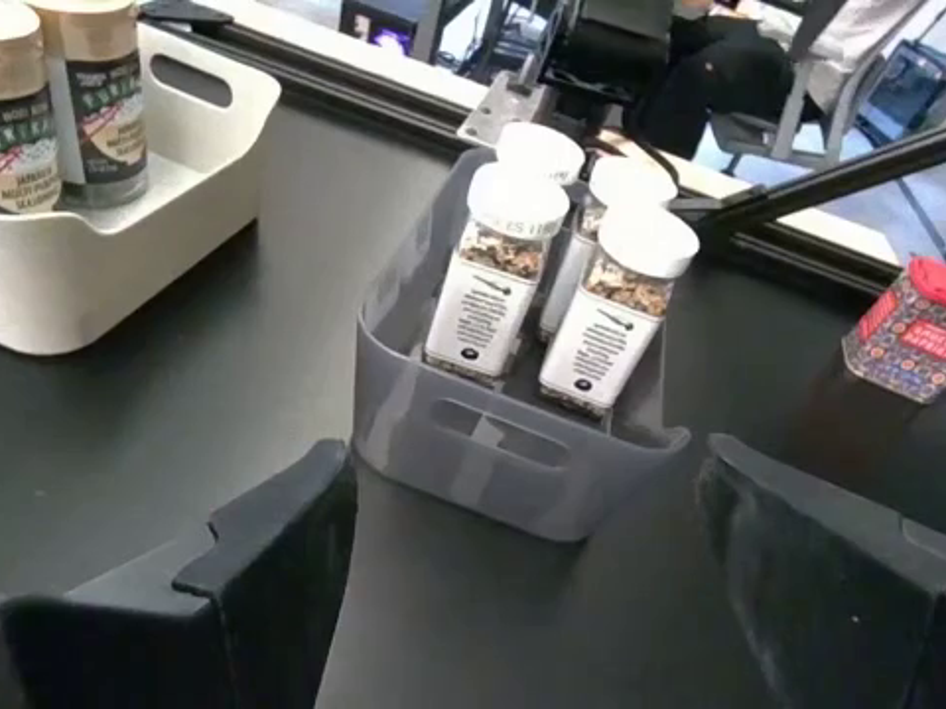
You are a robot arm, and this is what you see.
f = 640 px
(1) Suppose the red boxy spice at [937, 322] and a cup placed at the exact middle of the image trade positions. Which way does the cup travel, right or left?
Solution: right
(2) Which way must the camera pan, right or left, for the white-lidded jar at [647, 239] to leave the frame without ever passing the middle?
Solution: left
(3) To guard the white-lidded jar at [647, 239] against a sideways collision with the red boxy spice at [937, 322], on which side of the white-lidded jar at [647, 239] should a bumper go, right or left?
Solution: right
